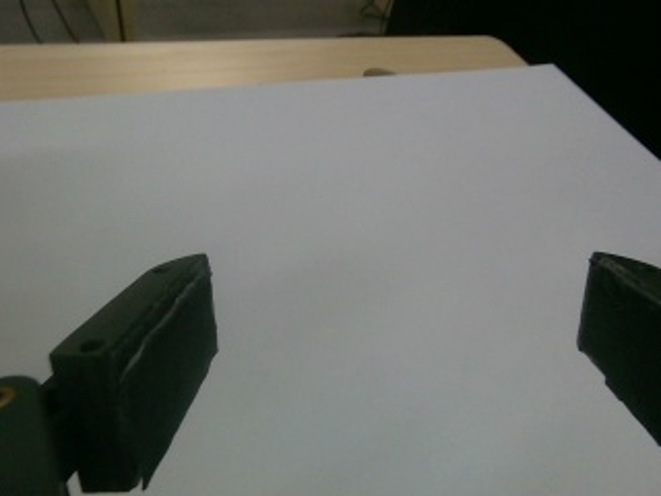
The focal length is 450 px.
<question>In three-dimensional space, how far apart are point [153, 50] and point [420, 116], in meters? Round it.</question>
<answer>~0.26 meters</answer>
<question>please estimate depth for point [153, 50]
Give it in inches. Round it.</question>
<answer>It's about 17 inches away.</answer>
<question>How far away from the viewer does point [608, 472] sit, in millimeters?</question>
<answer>Approximately 251 millimeters.</answer>
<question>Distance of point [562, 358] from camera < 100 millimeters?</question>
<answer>no</answer>
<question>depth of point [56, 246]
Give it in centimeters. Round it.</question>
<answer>Roughly 26 centimeters from the viewpoint.</answer>
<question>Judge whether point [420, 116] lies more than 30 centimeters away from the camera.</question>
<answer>yes</answer>
